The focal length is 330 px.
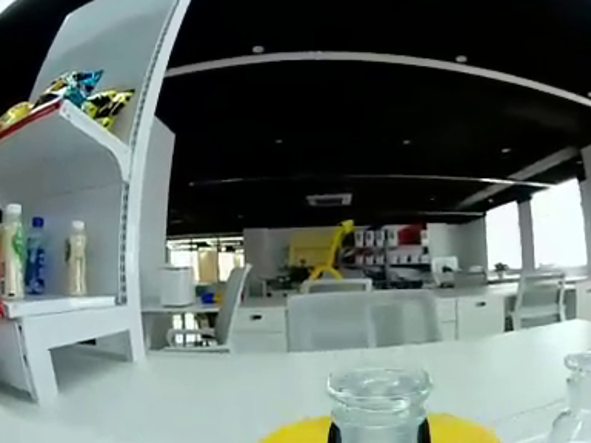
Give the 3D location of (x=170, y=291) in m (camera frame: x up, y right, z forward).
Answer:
(-0.488, -0.967, 2.294)

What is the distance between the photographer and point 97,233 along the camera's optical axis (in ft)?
2.384

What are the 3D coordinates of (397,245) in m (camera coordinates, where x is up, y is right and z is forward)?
(-0.356, 1.552, 4.774)

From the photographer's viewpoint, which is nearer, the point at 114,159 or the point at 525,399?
the point at 525,399

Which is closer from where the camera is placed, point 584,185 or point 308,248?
point 308,248

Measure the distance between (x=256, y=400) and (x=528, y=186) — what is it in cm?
537.7

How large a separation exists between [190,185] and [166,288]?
3.425 m

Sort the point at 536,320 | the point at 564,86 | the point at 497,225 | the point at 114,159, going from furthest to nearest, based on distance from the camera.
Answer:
the point at 497,225
the point at 564,86
the point at 536,320
the point at 114,159

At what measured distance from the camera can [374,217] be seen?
5001 mm

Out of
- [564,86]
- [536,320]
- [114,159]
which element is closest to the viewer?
[114,159]

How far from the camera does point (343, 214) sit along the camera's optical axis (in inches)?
210.82

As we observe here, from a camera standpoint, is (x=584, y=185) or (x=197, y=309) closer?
(x=197, y=309)

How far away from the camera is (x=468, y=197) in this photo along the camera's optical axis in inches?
186.49

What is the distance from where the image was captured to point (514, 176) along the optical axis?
4.270 metres

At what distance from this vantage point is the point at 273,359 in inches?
29.45

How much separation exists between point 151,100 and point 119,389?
2.398ft

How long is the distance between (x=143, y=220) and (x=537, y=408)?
3.066 m

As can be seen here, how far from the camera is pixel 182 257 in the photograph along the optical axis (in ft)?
17.827

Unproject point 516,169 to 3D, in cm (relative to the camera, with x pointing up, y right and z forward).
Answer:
(91.2, 338.0, 420.9)

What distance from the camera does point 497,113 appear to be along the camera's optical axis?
2.999 m

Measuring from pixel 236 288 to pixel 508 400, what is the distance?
1214 mm

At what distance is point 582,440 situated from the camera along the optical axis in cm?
7.8

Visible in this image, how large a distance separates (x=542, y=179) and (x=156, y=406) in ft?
17.939
